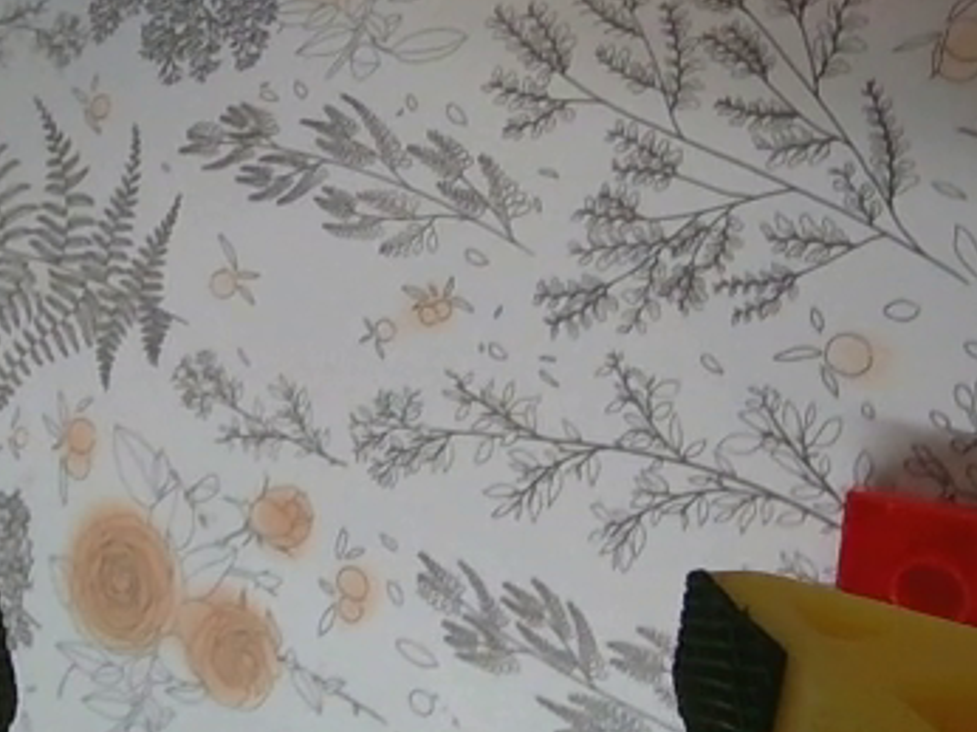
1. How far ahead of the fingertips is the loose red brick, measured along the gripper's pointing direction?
83 mm
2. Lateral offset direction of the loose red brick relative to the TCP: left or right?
Right
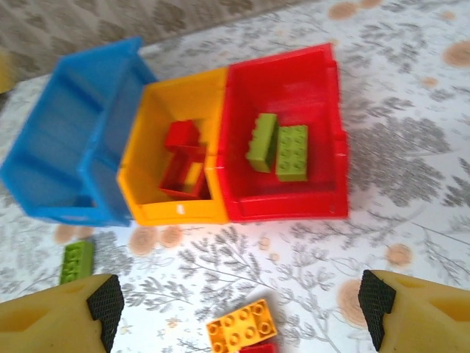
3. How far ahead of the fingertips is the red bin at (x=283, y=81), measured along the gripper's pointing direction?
292 mm
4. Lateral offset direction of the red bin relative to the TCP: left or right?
Right
